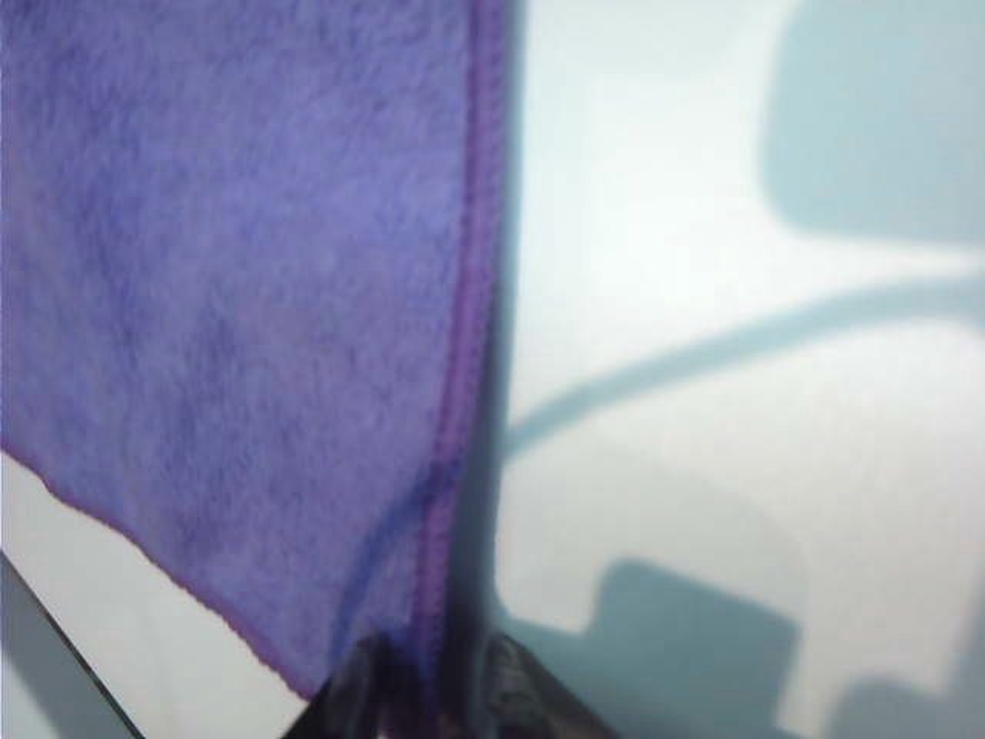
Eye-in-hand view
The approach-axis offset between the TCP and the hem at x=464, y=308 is 23 mm.
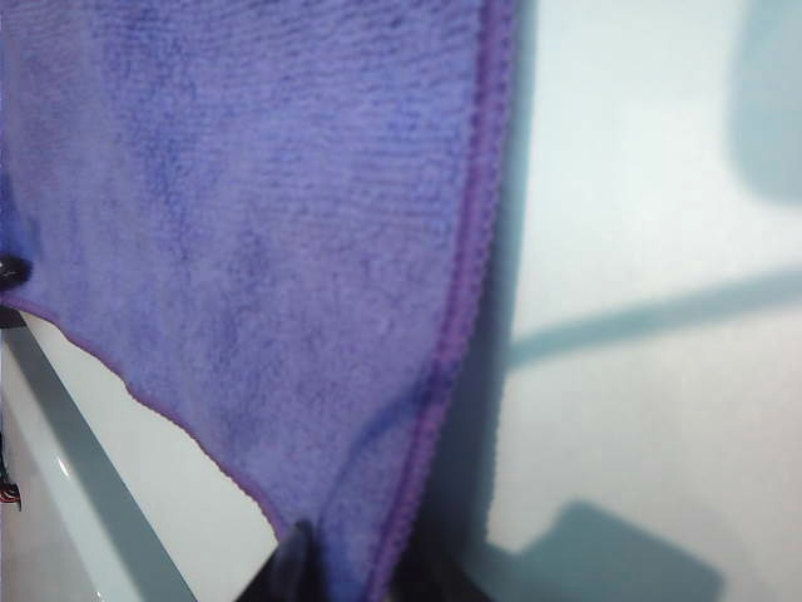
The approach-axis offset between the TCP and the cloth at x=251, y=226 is 46 mm.
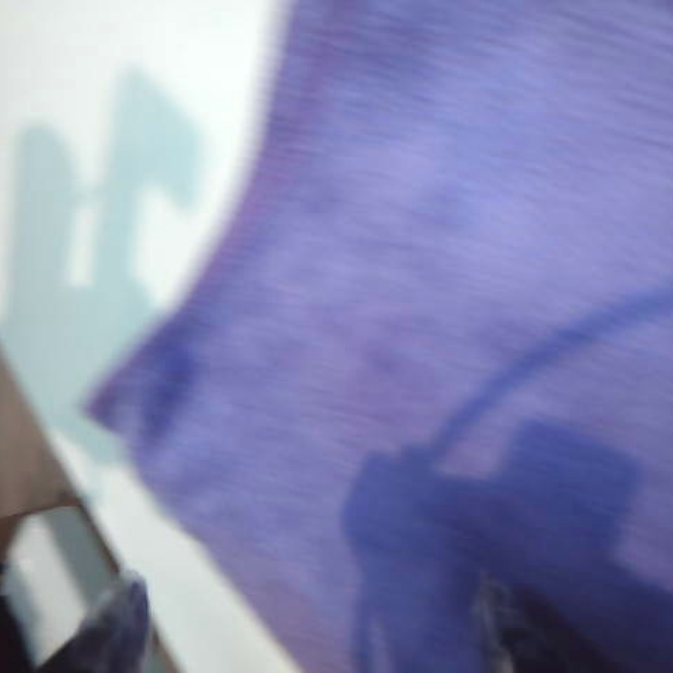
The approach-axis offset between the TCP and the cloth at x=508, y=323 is 39 mm.
